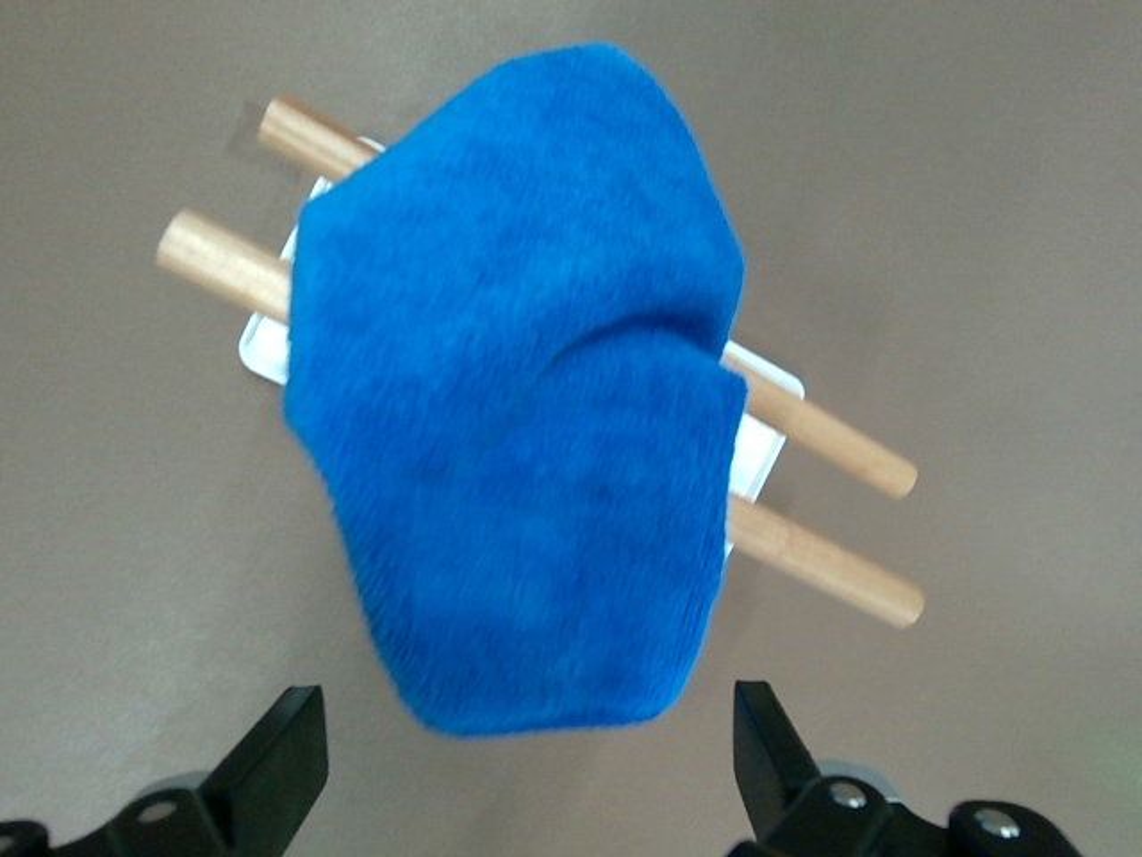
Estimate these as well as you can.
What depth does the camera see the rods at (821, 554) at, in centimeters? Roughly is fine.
It's roughly 21 cm from the lens.
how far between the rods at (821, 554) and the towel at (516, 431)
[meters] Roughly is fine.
approx 0.12 m
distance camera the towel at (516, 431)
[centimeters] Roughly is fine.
That's 14 cm.
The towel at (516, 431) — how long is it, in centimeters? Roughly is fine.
Around 16 cm long.
